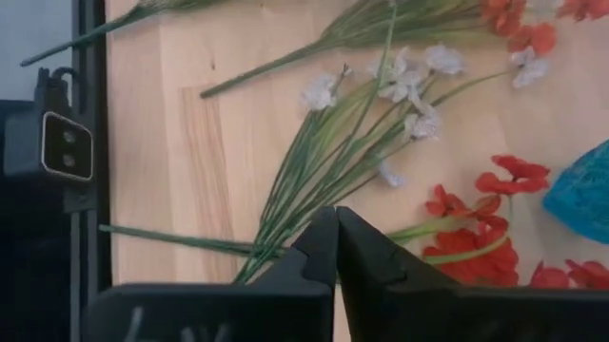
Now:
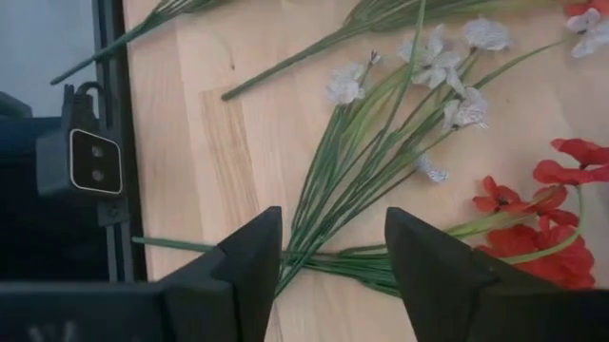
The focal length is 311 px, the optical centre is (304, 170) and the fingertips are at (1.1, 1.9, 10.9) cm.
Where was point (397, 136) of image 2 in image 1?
[362, 142]
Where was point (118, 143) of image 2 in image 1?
[91, 131]
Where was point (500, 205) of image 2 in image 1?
[447, 210]
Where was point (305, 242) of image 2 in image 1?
[272, 236]
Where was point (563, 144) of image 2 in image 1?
[500, 160]
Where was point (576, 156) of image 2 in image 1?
[510, 170]
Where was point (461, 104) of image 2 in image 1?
[419, 119]
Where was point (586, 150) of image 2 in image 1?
[518, 165]
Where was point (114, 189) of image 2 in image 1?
[85, 175]
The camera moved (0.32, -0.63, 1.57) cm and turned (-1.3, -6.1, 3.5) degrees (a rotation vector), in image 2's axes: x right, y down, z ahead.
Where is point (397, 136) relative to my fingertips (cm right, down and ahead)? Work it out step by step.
Match in image 1: (362, 142)
Lens distortion: small
With the camera's turn undone = (362, 142) rotated by (1.3, 6.1, -3.5) degrees = (395, 129)
Parallax in y = 129 - 136 = -7 px, too small to triangulate
Depth ≈ 22.3 cm
Right of the camera = (x - centre x) * depth / focal length = (397 - 304) * 22.3 / 311 = 6.7 cm
Down from the camera = (y - centre y) * depth / focal length = (136 - 170) * 22.3 / 311 = -2.4 cm
From the fingertips = (right, down, depth) - fingertips = (6.7, -2.4, 22.3) - (1.1, 1.9, 10.9) = (5.6, -4.3, 11.4) cm
Between the fingers? no
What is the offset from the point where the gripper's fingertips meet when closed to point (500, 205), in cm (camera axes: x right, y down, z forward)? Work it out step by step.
Match in image 1: (447, 210)
Lens distortion: small, but there's too little parallax to triangulate reliably
Depth ≈ 20.7 cm
Right of the camera ≈ 13.2 cm
Down from the camera ≈ 2.4 cm
From the fingertips = (right, down, depth) - fingertips = (13.2, 2.4, 20.7) - (1.1, 1.9, 10.9) = (12.1, 0.5, 9.8) cm
Between the fingers? no
